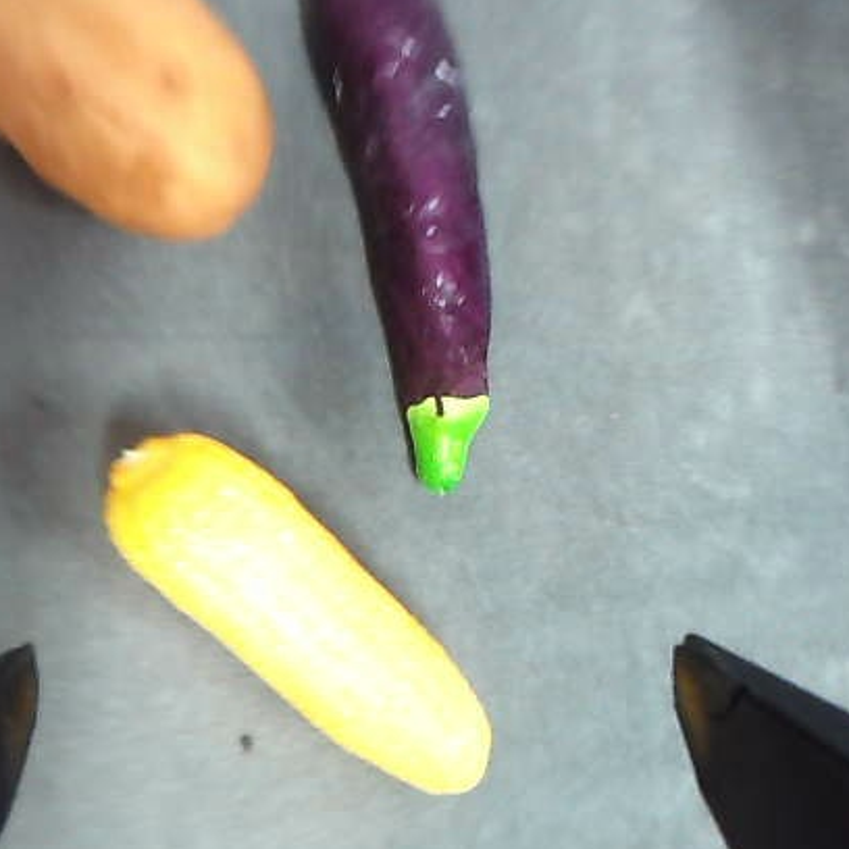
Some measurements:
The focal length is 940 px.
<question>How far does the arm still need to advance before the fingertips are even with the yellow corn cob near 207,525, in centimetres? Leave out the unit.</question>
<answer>9.8</answer>
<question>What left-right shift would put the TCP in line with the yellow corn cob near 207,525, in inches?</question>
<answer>left 1.5</answer>
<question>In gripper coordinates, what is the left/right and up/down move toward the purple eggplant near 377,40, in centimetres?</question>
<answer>right 0.5, up 9.6</answer>
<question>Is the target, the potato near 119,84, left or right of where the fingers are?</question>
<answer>left</answer>
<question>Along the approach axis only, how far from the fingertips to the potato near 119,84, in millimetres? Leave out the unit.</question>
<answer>130</answer>
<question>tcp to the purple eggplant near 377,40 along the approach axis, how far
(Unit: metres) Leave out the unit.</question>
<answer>0.195</answer>
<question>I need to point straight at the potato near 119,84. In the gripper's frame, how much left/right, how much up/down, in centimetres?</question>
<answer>left 5.7, up 8.1</answer>
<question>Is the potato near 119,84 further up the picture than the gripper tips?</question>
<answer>yes</answer>
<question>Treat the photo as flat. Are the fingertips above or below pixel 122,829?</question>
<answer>above</answer>
